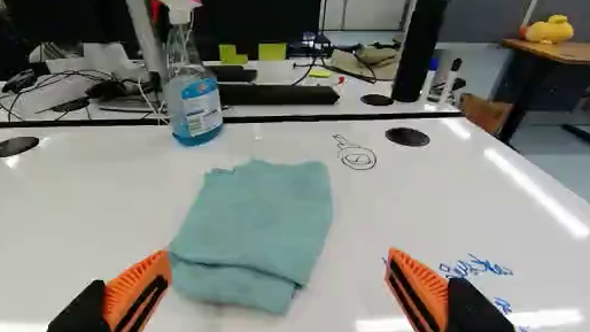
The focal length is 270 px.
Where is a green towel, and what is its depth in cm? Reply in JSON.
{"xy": [247, 246], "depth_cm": 32.3}
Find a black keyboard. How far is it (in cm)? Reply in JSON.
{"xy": [234, 94], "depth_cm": 72.2}
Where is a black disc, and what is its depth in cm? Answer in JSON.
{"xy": [13, 146], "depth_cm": 52.5}
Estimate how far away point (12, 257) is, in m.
0.31
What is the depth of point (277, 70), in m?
1.02
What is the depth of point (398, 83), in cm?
74.2
